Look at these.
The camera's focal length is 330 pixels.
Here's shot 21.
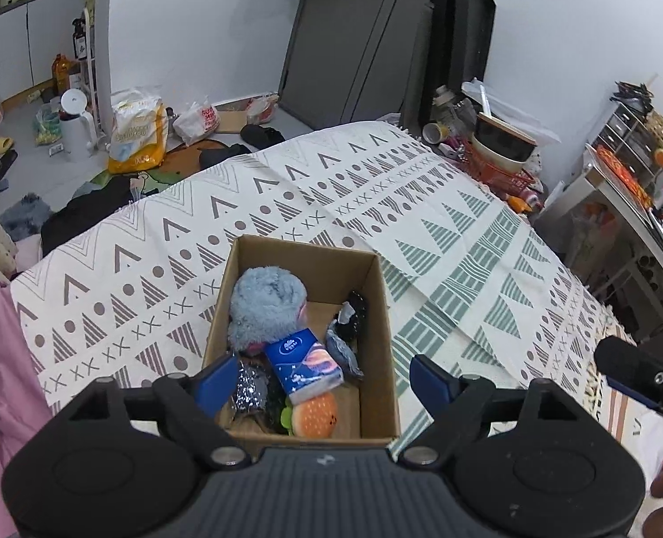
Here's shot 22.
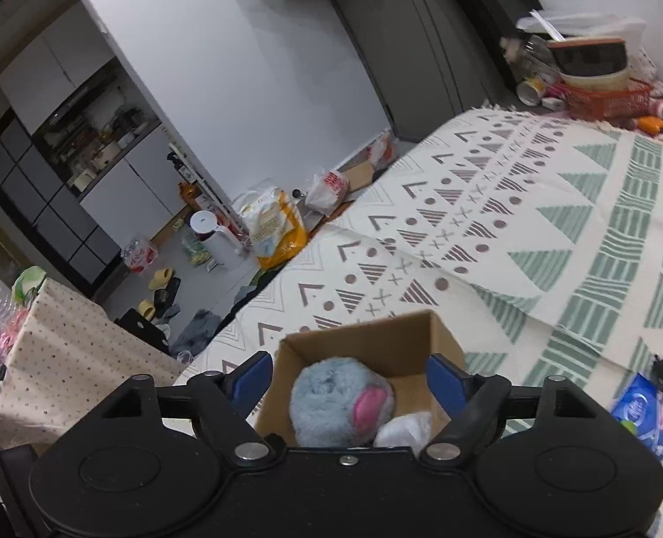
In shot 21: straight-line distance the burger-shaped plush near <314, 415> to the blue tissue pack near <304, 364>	0.046 m.
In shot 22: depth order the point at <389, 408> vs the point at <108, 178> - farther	The point at <108, 178>.
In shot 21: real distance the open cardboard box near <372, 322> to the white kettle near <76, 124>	1.321 m.
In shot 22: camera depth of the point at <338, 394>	0.255 m.
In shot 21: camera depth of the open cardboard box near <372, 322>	0.319 m.
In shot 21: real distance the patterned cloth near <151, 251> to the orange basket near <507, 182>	0.744 m.
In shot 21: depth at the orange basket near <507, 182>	0.688 m.
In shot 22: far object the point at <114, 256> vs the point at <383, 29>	The point at <114, 256>.
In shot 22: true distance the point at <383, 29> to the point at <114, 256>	2.731 m.
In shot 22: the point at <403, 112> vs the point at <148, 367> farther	The point at <403, 112>.
